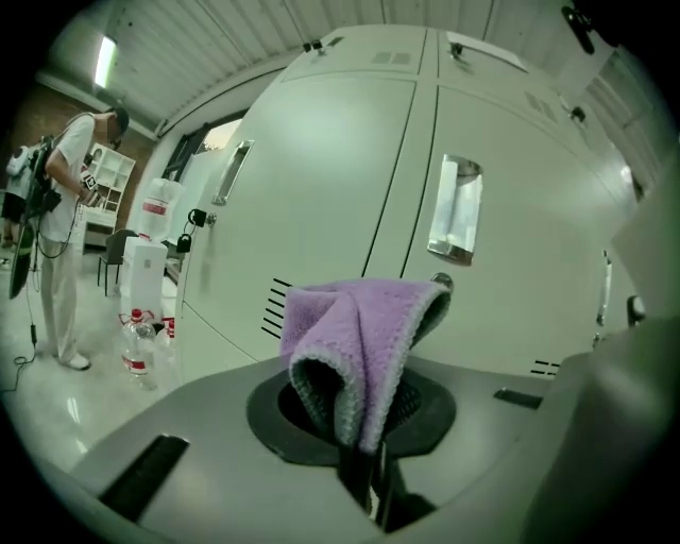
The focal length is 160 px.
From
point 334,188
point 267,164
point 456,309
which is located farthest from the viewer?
point 267,164

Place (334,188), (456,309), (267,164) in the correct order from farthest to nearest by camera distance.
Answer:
1. (267,164)
2. (334,188)
3. (456,309)

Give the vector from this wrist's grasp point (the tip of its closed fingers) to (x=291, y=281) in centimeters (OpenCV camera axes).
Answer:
(-5.7, -4.3, 4.0)

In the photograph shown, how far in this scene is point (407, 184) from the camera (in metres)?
0.131

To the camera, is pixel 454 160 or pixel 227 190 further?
pixel 227 190

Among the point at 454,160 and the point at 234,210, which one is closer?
the point at 454,160

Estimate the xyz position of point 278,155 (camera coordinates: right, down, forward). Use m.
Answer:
(-0.079, -0.142, 0.165)

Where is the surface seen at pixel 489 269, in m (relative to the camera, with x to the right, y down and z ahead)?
(0.127, -0.001, 0.110)

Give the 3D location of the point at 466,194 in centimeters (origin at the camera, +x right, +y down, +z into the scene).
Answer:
(11.4, -6.9, 11.7)

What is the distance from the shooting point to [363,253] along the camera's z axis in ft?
0.446

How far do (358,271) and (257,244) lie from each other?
113 mm

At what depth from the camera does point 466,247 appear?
0.382 ft

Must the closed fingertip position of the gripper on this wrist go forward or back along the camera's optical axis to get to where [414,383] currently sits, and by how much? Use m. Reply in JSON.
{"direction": "back", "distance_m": 0.055}

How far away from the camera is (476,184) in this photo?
4.54 inches

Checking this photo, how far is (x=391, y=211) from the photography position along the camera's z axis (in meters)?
0.133

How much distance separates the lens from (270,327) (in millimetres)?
153

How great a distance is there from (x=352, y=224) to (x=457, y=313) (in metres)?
0.119

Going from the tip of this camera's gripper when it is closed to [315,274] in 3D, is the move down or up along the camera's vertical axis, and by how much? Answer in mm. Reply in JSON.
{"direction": "up", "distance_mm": 49}

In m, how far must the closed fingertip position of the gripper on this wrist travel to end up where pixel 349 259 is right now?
0.069

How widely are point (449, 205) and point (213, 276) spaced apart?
0.279 meters

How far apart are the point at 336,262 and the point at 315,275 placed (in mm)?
23

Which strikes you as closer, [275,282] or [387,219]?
[387,219]

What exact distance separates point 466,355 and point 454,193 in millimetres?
144

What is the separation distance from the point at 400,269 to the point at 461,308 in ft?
0.207

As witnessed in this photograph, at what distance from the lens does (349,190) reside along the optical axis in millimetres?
142

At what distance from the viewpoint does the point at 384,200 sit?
0.442 ft

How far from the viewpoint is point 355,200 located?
0.460ft
